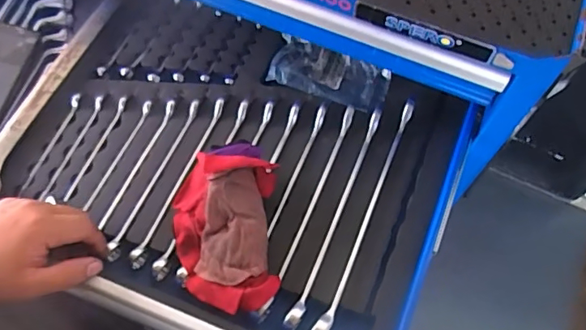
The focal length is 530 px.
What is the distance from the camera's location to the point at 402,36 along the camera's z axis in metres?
0.492

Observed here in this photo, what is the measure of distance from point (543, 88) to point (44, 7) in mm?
579

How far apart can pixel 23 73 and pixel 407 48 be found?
0.426 m

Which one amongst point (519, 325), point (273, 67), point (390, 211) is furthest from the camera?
point (519, 325)

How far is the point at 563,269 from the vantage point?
132.7 centimetres

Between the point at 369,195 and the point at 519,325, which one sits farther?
the point at 519,325

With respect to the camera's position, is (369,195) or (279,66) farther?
(279,66)

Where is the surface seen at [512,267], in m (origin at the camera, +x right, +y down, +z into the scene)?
(0.580, 0.270, 1.361)

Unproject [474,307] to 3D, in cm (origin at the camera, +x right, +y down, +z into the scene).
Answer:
(48.8, 38.3, 138.4)

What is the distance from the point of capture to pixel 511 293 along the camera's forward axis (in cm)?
135.8

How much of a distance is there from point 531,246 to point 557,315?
18.3 cm

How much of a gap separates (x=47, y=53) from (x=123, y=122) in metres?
0.135

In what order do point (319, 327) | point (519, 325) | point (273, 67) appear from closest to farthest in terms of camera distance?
point (319, 327), point (273, 67), point (519, 325)

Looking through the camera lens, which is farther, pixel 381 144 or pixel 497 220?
pixel 497 220

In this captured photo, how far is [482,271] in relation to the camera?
54.44 inches

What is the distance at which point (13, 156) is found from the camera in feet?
1.843

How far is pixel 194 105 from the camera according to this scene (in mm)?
595

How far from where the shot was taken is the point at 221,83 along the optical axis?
0.619 metres

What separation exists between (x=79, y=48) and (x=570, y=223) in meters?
1.263

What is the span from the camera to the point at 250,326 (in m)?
0.501

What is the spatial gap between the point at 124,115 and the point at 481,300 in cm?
113.2

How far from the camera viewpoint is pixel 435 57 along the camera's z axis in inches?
19.66

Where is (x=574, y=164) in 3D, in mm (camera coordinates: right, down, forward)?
(695, -2, 1274)
